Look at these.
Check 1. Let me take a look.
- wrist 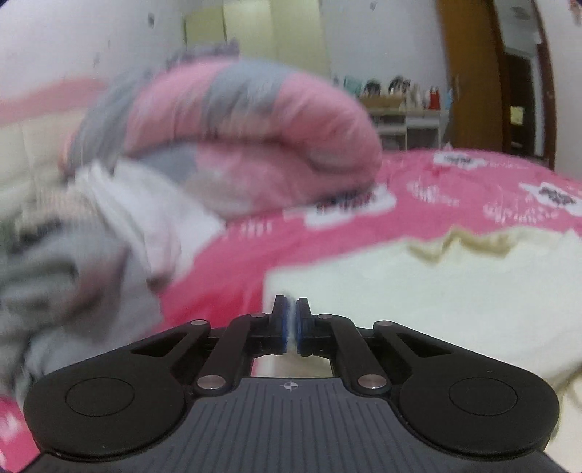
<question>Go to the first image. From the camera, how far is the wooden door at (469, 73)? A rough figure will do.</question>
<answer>The camera is 1.5 m from the wooden door at (469, 73).</answer>
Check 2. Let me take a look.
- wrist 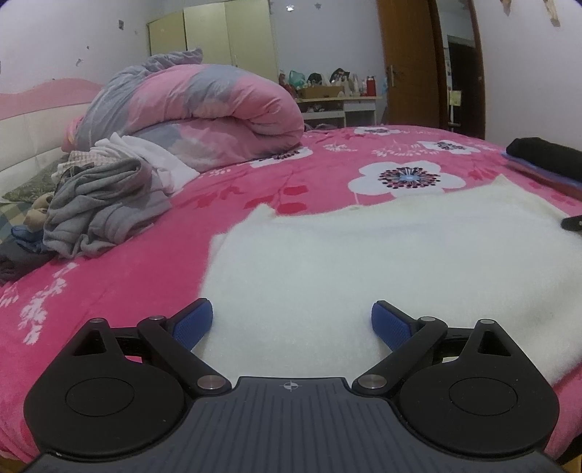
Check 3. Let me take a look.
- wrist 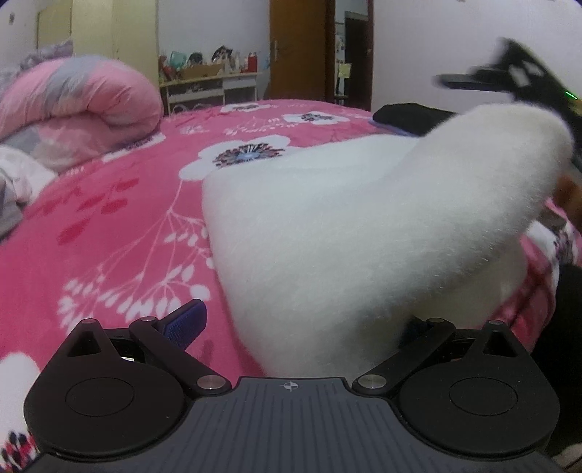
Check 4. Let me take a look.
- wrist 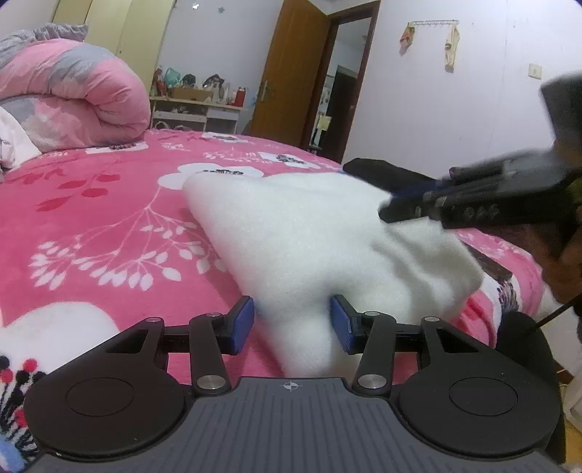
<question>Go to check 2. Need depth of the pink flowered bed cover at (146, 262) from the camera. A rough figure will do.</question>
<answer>Depth: 0.3 m.</answer>
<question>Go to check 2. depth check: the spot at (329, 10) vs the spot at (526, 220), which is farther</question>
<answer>The spot at (329, 10), I'd say.</answer>
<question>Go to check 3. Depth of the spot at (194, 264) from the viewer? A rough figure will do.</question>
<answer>That's 0.2 m.</answer>
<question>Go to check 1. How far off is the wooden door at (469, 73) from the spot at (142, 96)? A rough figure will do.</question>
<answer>Somewhere around 2.2 m.</answer>
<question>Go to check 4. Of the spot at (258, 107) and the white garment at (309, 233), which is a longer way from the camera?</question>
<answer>The spot at (258, 107) is further away.</answer>
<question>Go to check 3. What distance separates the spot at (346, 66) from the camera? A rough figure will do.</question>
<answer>Maybe 2.8 m.</answer>
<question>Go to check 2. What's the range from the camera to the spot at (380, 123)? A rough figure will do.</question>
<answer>Approximately 2.2 m.</answer>
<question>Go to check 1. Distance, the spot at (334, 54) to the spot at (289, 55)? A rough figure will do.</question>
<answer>approx 0.5 m</answer>
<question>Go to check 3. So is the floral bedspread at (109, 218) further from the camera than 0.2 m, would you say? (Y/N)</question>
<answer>Y</answer>
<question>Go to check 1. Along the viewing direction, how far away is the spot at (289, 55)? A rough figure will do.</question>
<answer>Approximately 1.6 m.</answer>
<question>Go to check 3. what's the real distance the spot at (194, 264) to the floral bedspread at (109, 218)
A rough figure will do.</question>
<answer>About 0.2 m apart.</answer>
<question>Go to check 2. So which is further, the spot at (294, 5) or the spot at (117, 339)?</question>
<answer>It would be the spot at (294, 5).</answer>
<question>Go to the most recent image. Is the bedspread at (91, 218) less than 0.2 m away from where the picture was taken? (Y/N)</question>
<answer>N</answer>
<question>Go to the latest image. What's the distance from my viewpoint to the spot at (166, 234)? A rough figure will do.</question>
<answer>It's about 0.3 m away.</answer>
